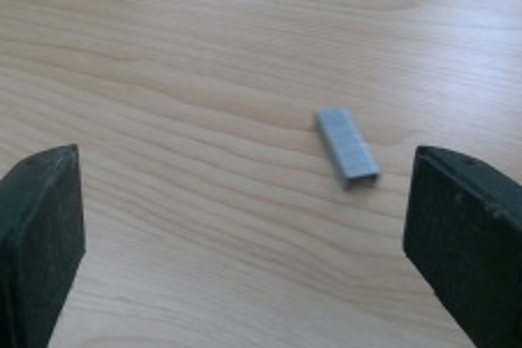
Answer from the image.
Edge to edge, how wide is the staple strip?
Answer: 0.6 in
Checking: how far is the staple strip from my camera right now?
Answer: 7.5 in
